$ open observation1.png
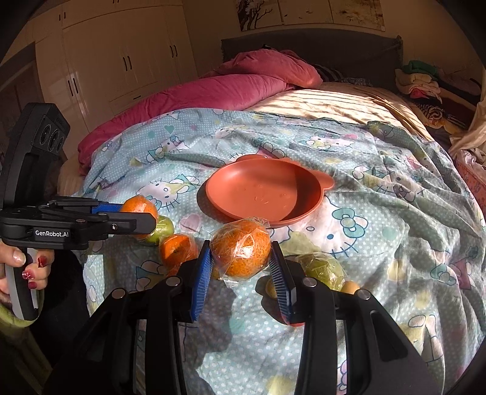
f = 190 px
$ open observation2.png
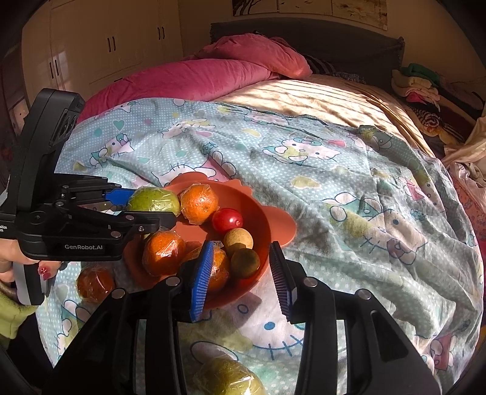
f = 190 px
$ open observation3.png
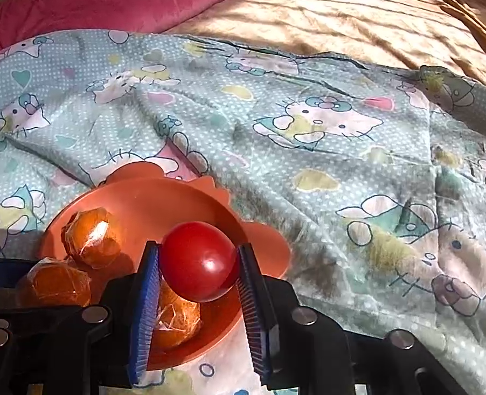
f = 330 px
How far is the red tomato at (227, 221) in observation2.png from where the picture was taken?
About 16.9 centimeters.
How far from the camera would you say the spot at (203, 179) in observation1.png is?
The spot at (203, 179) in observation1.png sits about 30.9 centimeters away.
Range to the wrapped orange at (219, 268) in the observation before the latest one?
12.8 centimeters from the camera.
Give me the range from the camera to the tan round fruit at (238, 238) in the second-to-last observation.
I'd estimate 15.1 centimeters.
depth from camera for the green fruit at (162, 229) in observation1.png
It's 20.8 centimeters away.
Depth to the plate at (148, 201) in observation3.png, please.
Depth: 24.6 centimeters.
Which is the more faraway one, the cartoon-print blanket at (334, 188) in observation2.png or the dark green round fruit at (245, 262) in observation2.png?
The cartoon-print blanket is farther.
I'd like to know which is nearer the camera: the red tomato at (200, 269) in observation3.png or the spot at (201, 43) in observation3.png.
Pretty sure it's the red tomato at (200, 269) in observation3.png.
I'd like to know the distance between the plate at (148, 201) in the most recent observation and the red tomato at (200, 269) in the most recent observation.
~15.2 centimeters
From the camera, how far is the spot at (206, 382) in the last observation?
It's roughly 15.8 centimeters from the lens.
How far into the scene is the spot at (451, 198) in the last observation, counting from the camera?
It's 22.5 centimeters away.
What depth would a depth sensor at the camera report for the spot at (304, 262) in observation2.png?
That's 13.8 centimeters.
